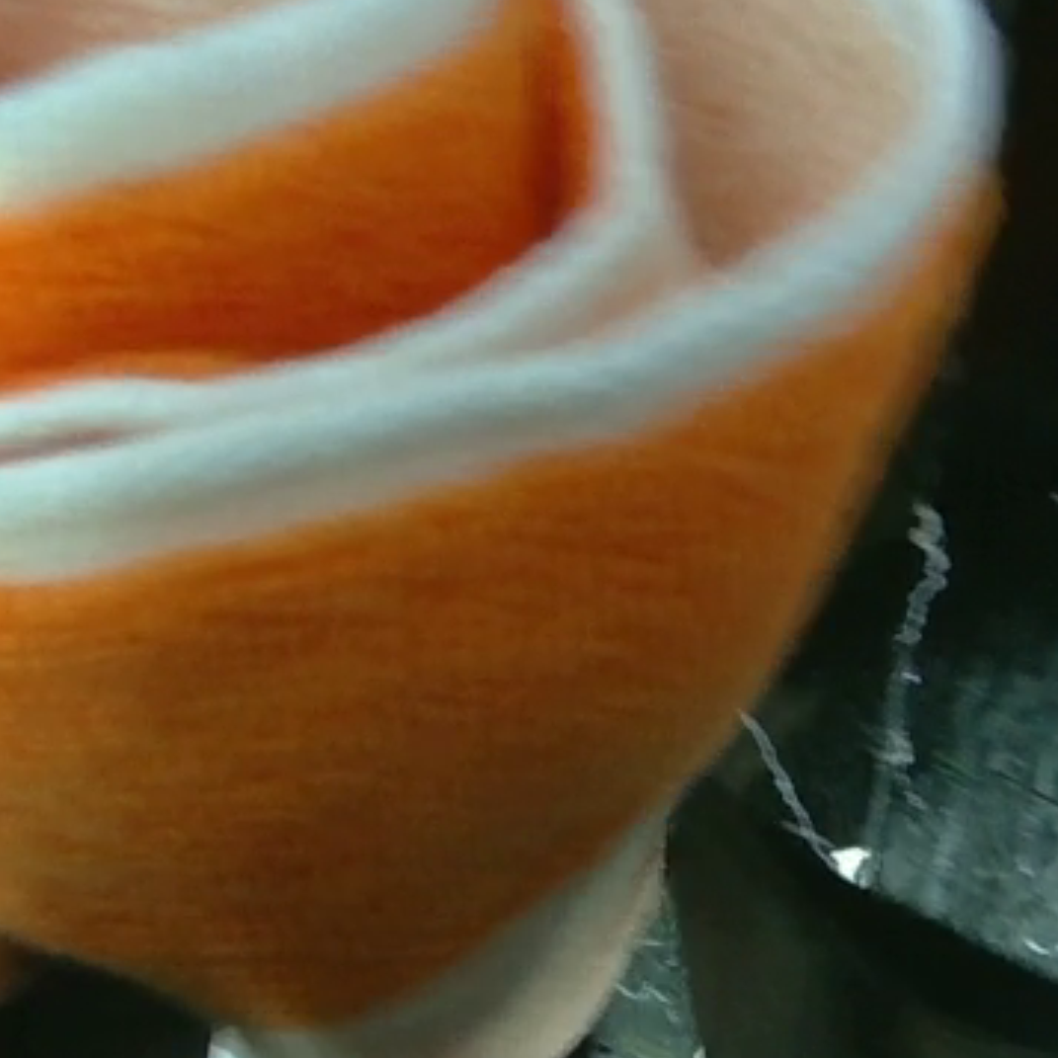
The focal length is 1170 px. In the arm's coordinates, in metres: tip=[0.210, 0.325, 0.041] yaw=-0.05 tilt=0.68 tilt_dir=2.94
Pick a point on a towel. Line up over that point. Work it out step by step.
Towel: pixel (182, 294)
Spot straight below the gripper: (597, 657)
Error right in the image ~ 0.012 m (measured parallel to the ground, though from here the point appears left of the landing spot)
Error up in the image ~ 0.089 m
Image right, in the arm's axes = (cos(yaw), sin(yaw)) = (cos(-0.05), sin(-0.05)) = (0.999, -0.050)
Image up, in the arm's axes = (-sin(yaw), cos(yaw)) = (0.050, 0.999)
Move = error right * image right + error up * image up = 0.012 * (0.999, -0.050) + 0.089 * (0.050, 0.999) = (0.016, 0.088) m
New position = tip + move = (0.210, 0.325) + (0.016, 0.088) = (0.226, 0.413) m
Distance to move = sqrt(0.016**2 + 0.088**2) = 0.089 m
Lined up to begin with (within 0.02 m)? 0.089 >= 0.02, so no
